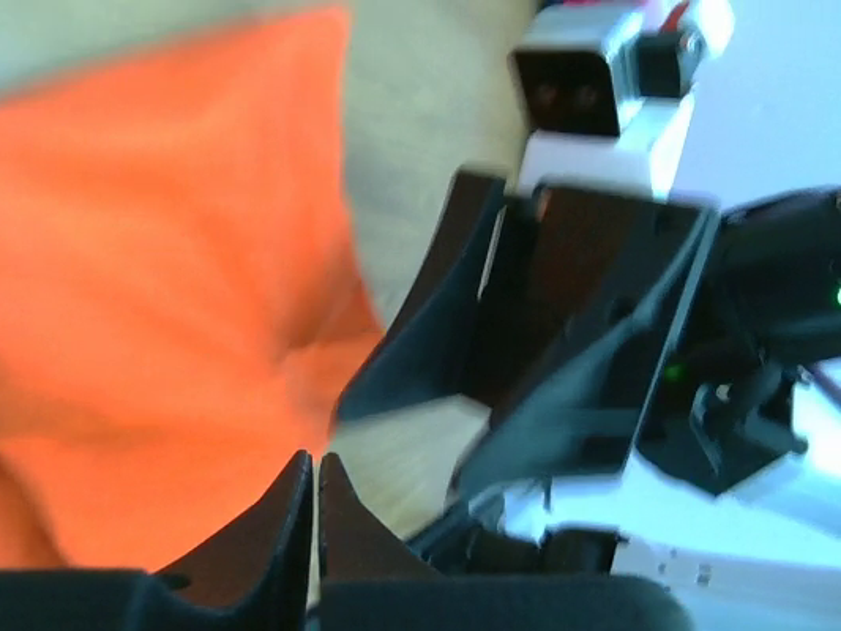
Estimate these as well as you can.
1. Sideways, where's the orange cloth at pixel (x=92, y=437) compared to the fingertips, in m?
Measured sideways from the fingers, the position of the orange cloth at pixel (x=92, y=437) is 0.086 m to the left.
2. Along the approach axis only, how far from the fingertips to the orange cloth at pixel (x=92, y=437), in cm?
The remaining forward travel before the fingers are even with the orange cloth at pixel (x=92, y=437) is 5.1 cm.
